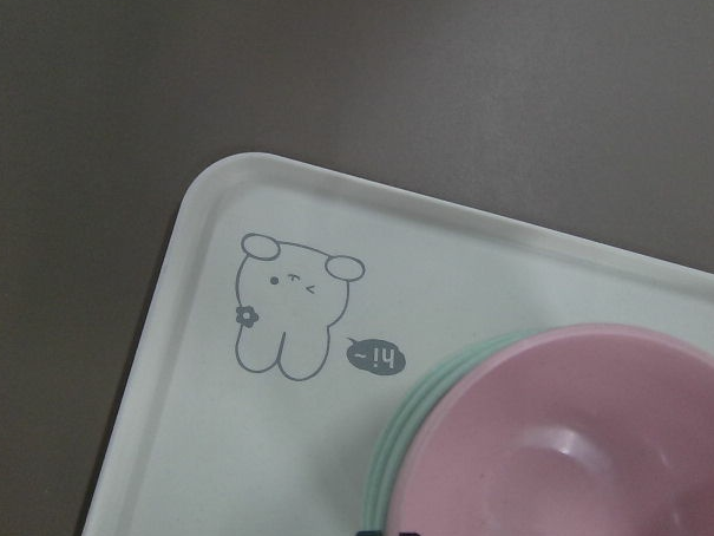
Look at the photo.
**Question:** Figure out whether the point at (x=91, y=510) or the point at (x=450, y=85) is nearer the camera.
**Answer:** The point at (x=91, y=510).

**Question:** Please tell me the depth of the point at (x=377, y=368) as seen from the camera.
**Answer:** 0.254 m.

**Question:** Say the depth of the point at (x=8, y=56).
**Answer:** 0.254 m.

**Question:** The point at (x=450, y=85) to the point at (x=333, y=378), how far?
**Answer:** 0.162 m.

